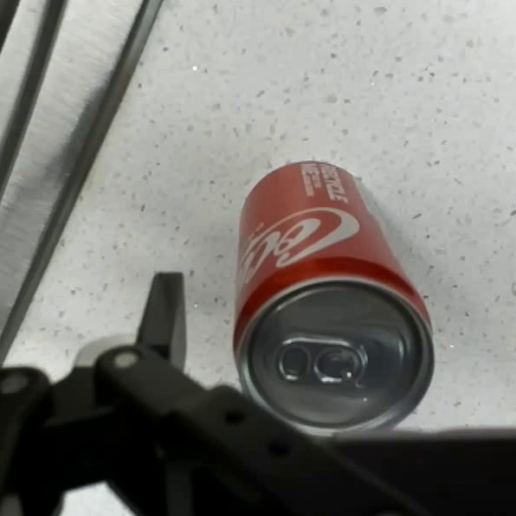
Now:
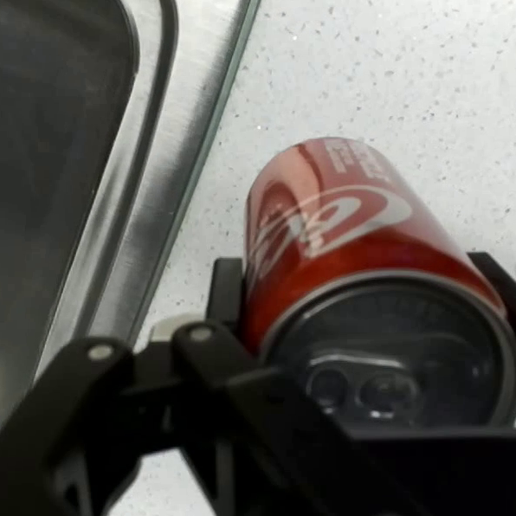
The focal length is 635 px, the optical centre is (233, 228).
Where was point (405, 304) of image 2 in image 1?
moved
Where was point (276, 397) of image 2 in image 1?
on the gripper
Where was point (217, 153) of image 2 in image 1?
[136, 99]
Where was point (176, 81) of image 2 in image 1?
out of view
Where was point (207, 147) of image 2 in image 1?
[122, 89]
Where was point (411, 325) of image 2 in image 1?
moved
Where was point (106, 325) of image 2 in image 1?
out of view
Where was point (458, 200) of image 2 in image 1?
[452, 193]
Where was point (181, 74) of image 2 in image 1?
out of view
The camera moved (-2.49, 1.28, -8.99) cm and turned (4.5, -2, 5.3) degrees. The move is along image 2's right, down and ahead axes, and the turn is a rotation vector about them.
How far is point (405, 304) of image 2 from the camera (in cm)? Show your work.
Match in image 1: it moved, so can't triangulate
Estimated depth ≈ 13.3 cm
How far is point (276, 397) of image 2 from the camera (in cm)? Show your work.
Match in image 1: it moves with the camera, so can't triangulate
Estimated depth ≈ 9.7 cm
